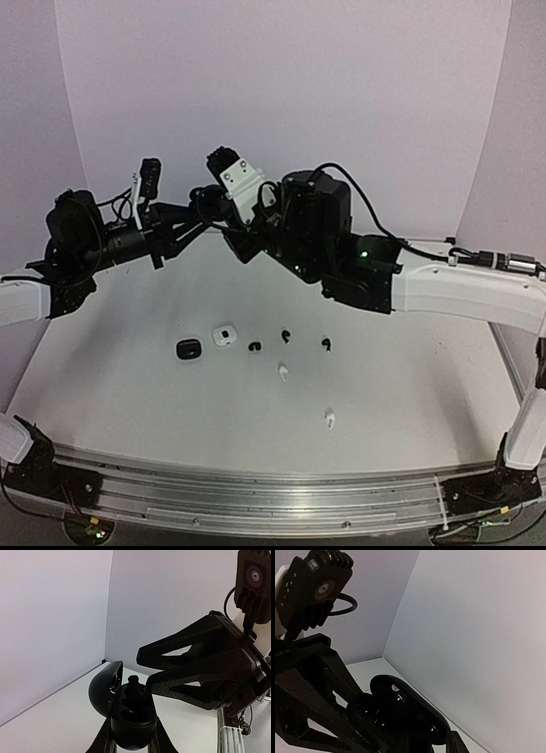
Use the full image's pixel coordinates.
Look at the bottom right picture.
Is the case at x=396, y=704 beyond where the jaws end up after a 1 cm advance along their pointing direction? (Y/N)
Y
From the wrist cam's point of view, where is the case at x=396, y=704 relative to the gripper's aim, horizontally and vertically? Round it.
Approximately 2 cm left and 1 cm up.
